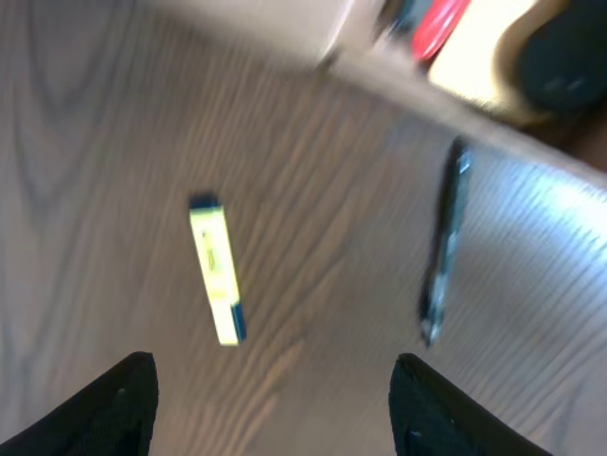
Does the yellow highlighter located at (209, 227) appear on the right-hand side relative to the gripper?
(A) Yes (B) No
B
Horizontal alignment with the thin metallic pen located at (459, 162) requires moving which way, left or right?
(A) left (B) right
B
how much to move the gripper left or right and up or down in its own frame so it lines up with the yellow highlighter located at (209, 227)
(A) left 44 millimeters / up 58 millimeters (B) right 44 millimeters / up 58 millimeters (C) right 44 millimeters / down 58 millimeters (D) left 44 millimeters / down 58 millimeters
D
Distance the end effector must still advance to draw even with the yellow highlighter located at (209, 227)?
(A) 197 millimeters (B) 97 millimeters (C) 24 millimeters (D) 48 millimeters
A
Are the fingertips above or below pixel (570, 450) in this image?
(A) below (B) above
B
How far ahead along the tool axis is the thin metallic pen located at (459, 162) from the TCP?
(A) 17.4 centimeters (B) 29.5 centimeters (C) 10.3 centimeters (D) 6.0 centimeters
A
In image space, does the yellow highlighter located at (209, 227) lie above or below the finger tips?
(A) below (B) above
B
